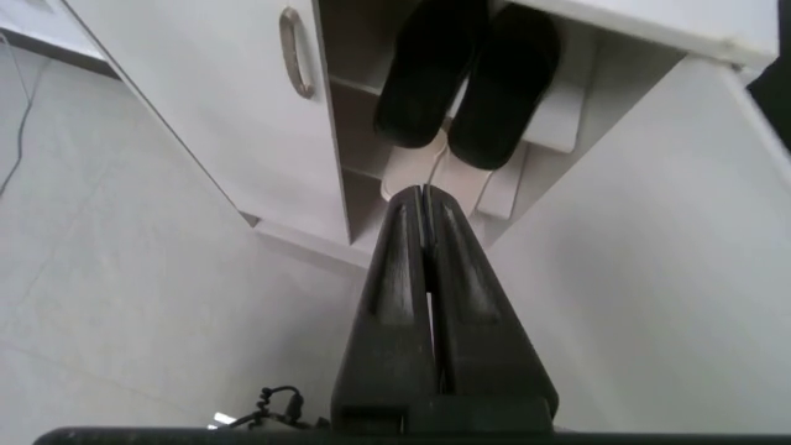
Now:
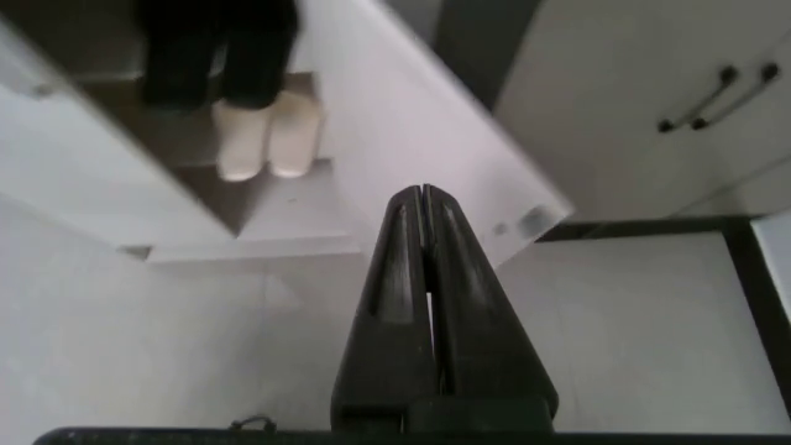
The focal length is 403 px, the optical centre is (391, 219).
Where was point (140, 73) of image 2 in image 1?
[379, 91]
